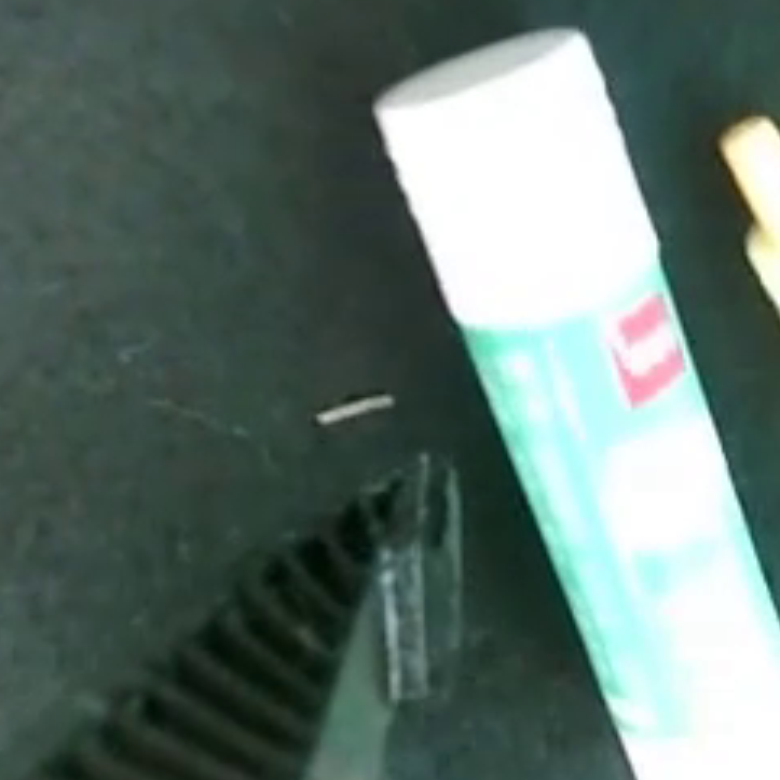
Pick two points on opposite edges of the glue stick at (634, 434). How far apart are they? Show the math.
Physical size ≈ 1.9 cm
Edge pixels: (521, 477), (706, 408)
Apparent size = √((706 - 521)² + (477 - 408)²) = 197 px
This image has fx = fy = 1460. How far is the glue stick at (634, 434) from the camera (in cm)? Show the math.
Distance from the camera = focal length · physical size / apparent size = 1460 · 1.9 / 197 = 14.1 cm
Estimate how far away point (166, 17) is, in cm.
14.7
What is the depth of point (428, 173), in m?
0.14
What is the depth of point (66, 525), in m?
0.16
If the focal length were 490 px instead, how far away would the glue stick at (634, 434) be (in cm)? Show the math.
Distance from the camera = focal length · physical size / apparent size = 490 · 1.9 / 197 = 4.7 cm
